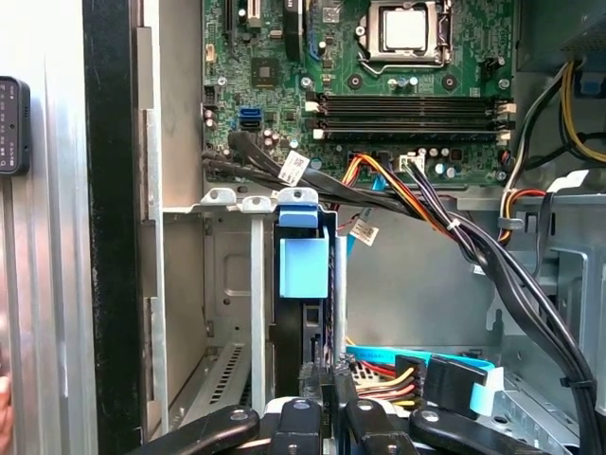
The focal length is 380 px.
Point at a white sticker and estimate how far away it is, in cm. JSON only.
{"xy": [295, 165], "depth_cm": 23.0}
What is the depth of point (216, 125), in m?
0.30
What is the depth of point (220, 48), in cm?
29.4
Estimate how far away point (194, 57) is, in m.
0.28
